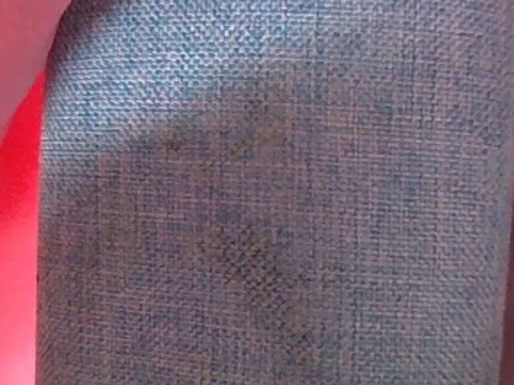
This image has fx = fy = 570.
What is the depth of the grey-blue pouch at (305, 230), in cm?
7.8
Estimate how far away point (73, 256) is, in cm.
7.8
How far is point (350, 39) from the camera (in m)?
0.069
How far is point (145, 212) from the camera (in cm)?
7.4
